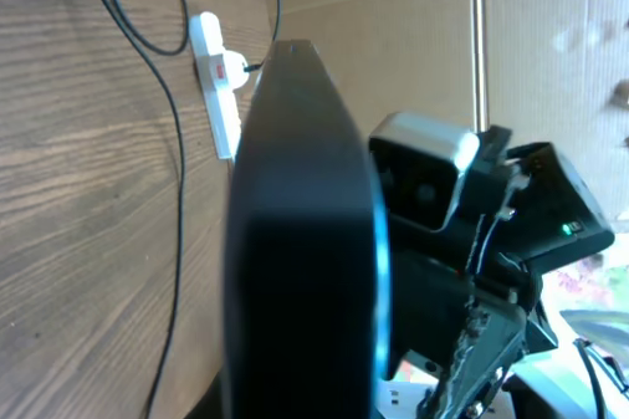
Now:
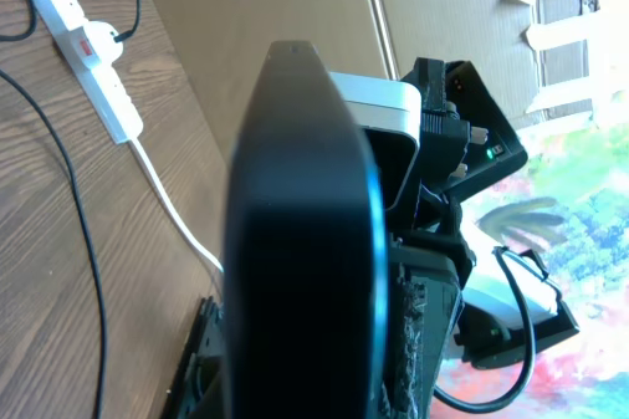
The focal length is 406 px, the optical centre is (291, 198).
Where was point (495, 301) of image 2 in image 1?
[567, 399]
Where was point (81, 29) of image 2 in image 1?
[220, 55]
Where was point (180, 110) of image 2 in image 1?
hidden
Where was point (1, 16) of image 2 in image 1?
[164, 35]
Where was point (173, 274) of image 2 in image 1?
hidden
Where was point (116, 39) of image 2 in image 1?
[245, 69]
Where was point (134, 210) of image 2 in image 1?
[219, 222]
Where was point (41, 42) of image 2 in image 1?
[186, 61]
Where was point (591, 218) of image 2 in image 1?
out of view
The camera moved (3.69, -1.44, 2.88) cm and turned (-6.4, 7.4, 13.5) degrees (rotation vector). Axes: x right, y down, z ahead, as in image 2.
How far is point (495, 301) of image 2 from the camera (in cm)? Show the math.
In image 1: (567, 399)
Lens distortion: small
Corrected for the turn = (567, 399) rotated by (6.4, -7.4, -13.5) degrees = (517, 278)
Shift in y = 278 - 301 = -23 px
Pixels from centre = 278 - 198 = 80 px
Depth = (focal length * move down - pixels from centre * move ahead) / shift = (406 * (-1.44) - 80 * 2.88) / (-23) = (-584.64 - 230.4) / (-23) = -815.04 / (-23) = 35.4 cm
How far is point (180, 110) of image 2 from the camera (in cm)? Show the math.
In image 1: hidden, so can't triangulate
Depth ≈ 80.3 cm
